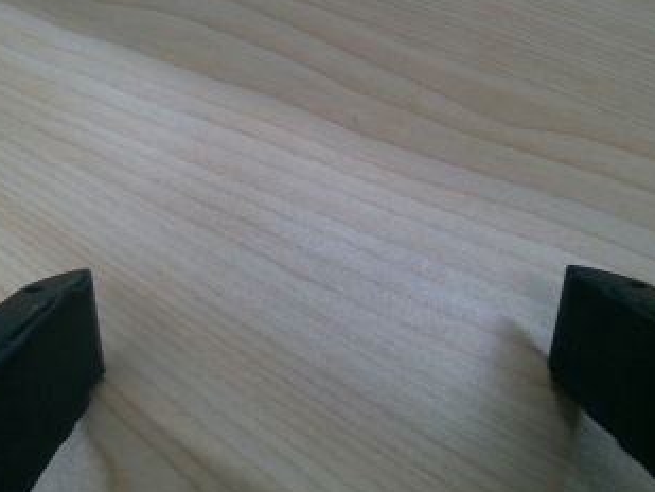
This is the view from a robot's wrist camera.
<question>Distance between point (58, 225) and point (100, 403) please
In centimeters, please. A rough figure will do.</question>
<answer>roughly 4 cm</answer>
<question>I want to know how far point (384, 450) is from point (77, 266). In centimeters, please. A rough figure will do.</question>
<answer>~8 cm</answer>
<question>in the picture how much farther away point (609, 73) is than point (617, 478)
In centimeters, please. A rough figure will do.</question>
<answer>It's 5 cm farther away.</answer>
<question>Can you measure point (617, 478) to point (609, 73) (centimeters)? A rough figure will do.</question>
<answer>Around 11 cm.</answer>
